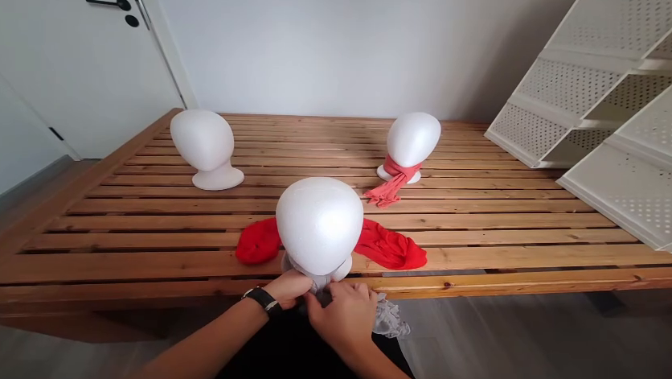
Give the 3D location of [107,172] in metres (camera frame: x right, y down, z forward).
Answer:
(-0.788, -0.075, 0.848)

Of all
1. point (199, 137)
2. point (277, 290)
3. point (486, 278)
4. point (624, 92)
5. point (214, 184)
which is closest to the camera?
point (277, 290)

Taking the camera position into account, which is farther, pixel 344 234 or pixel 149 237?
pixel 149 237

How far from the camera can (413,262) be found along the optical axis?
0.579 m

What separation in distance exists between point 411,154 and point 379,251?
420mm

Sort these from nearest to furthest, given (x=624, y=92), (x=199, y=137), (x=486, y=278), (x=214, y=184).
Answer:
(x=486, y=278) → (x=199, y=137) → (x=214, y=184) → (x=624, y=92)

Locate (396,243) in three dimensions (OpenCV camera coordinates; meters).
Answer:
(0.150, 0.178, 0.612)

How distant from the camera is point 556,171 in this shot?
1107 millimetres

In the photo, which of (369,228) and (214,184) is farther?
(214,184)

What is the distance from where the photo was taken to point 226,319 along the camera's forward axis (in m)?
0.343

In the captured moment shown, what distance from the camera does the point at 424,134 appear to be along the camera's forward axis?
0.780 m

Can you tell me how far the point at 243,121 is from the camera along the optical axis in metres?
1.249

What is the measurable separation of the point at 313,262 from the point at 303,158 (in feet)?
2.262

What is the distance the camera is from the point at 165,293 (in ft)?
1.613

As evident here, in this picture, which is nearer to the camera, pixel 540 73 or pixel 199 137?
pixel 199 137

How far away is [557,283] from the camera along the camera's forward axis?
600mm

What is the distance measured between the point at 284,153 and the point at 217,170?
1.045 feet

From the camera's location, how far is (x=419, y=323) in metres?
0.920

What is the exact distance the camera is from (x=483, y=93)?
1621 mm

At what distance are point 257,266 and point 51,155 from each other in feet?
6.615

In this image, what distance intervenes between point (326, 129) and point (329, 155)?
29.9 centimetres

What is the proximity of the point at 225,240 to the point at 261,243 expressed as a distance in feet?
0.361

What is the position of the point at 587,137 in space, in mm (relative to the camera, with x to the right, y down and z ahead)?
(1186, -322, 1244)
